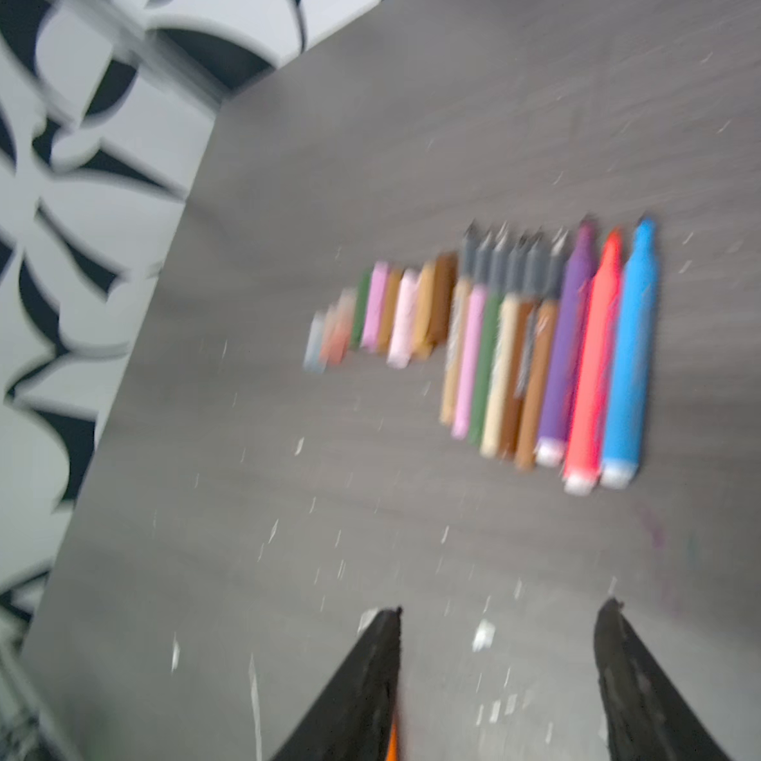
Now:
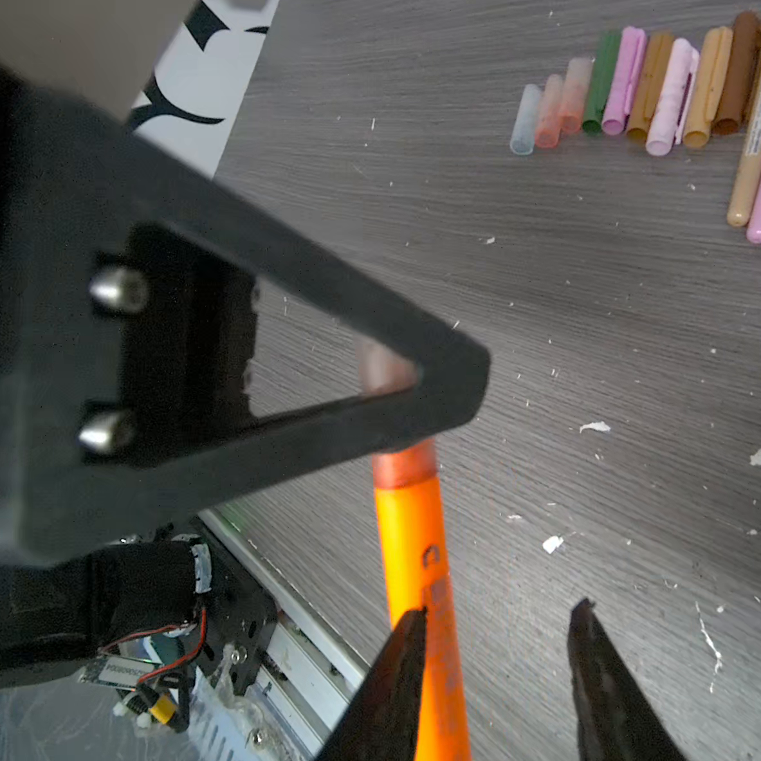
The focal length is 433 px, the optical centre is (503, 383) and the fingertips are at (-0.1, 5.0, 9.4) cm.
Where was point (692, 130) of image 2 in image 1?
[415, 348]
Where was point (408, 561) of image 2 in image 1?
out of view
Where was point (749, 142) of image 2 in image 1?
[449, 356]
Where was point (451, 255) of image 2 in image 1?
[273, 465]
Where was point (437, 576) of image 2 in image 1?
out of view
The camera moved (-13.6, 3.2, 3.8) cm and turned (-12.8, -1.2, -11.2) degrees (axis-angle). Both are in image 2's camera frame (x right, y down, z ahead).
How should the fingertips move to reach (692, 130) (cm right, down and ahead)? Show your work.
In image 1: (415, 348)
Lens distortion: small
With the camera's turn undone = (415, 348) rotated by (12.8, 1.2, 11.2) degrees = (439, 231)
Disparity in x = 439 - 692 = -253 px
Pixels from centre = 439 - 503 = -64 px
Depth = (focal length · move right - pixels from centre · move ahead) / disparity = (433 · (-13.6) - (-64) · 3.8) / (-253) = (-5888.8 - (-243.2)) / (-253) = -5645.6 / (-253) = 22.3 cm
Right of the camera ≈ 9.8 cm
Down from the camera ≈ -12.3 cm
Offset = (right, down, depth) - fingertips = (9.8, -12.3, 22.3) - (-0.1, 5.0, 9.4) = (9.9, -17.3, 12.9) cm
Between the fingers? no
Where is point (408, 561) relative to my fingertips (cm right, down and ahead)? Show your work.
In image 1: out of view, so can't triangulate
Depth ≈ 9.2 cm
Right of the camera ≈ -2.0 cm
Down from the camera ≈ 3.6 cm
Offset = (right, down, depth) - fingertips = (-2.0, 3.6, 9.2) - (-0.1, 5.0, 9.4) = (-1.9, -1.4, -0.2) cm
Between the fingers? maybe
